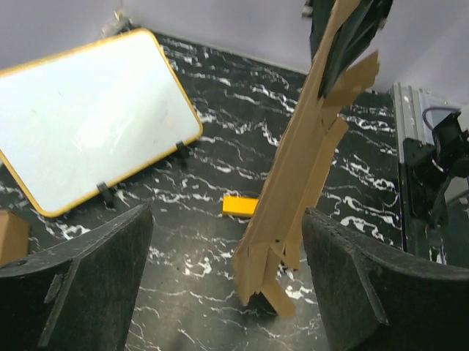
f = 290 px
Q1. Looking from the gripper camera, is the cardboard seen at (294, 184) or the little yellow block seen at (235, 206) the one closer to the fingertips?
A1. The cardboard.

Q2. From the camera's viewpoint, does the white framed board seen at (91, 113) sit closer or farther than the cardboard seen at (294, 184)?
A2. Farther.

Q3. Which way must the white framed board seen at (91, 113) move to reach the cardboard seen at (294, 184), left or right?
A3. Right.

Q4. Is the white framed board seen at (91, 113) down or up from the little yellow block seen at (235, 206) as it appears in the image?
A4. Up.

